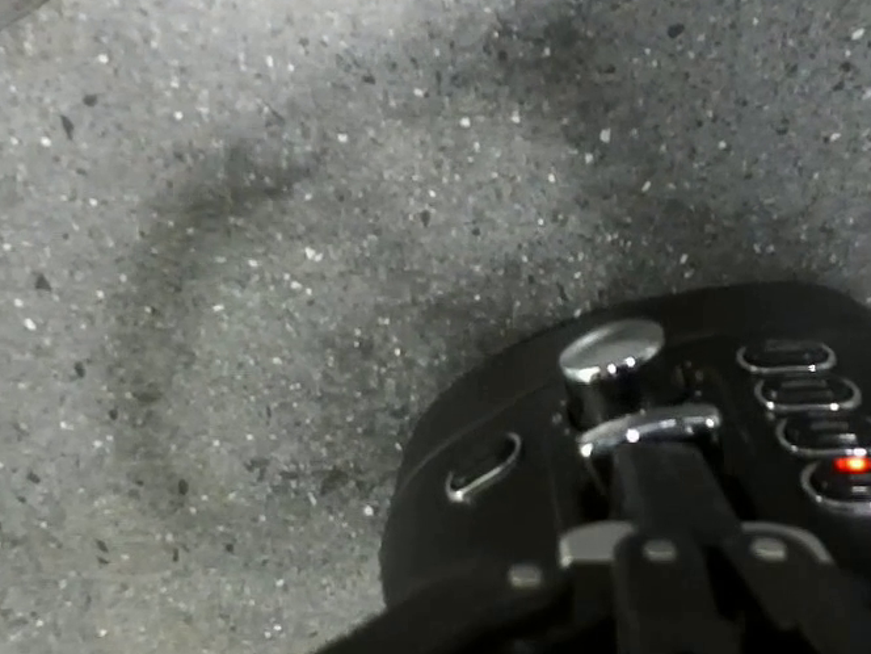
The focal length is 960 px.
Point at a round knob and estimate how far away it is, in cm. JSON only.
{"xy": [614, 372], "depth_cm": 20.1}
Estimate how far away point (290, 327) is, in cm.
26.7
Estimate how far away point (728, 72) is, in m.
0.239
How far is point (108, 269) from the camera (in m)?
0.258
